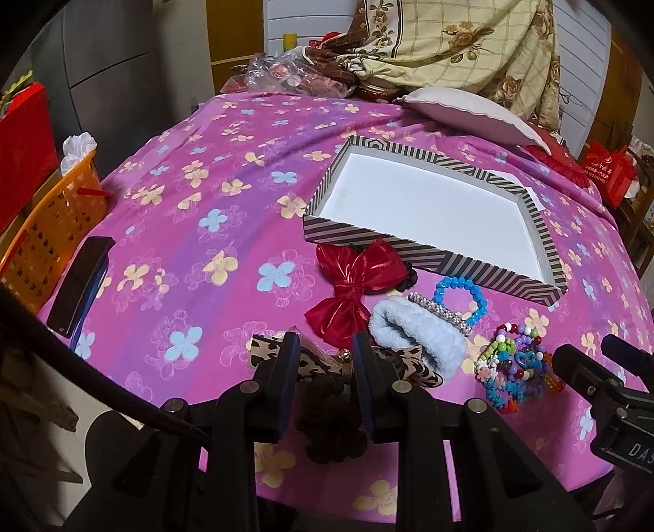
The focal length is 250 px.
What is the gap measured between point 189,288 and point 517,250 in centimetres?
41.5

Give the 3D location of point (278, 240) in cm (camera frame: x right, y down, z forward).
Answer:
(-5.4, -3.8, 27.3)

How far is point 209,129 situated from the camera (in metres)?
0.491

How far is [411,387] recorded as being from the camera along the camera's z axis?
74mm

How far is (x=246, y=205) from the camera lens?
0.310 m

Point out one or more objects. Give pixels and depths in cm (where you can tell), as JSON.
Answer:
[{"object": "pale fluffy scrunchie", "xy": [417, 338], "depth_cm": 16.2}, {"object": "dark brown scrunchie", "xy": [331, 430], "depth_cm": 14.3}, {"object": "leopard bow", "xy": [266, 354]}, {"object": "striped tray", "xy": [429, 248], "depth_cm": 22.4}, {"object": "black phone", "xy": [82, 282]}, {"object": "orange basket", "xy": [53, 217]}]

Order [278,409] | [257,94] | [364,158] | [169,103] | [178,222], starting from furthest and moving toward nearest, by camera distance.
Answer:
[169,103] → [257,94] → [364,158] → [178,222] → [278,409]

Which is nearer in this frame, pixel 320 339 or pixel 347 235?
pixel 320 339

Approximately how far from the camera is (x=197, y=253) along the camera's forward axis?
260 millimetres

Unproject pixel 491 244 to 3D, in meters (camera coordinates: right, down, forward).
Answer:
(0.218, -0.040, 0.282)

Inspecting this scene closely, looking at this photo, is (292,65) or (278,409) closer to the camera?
(278,409)

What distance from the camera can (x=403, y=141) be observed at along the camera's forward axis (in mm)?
444

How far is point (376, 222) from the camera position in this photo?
29.4cm

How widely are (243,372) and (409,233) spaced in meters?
0.232

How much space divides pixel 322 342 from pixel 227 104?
2.286 feet

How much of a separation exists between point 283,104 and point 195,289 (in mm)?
635

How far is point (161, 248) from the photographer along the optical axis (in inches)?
10.34

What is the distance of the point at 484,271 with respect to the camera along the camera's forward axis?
0.223 metres
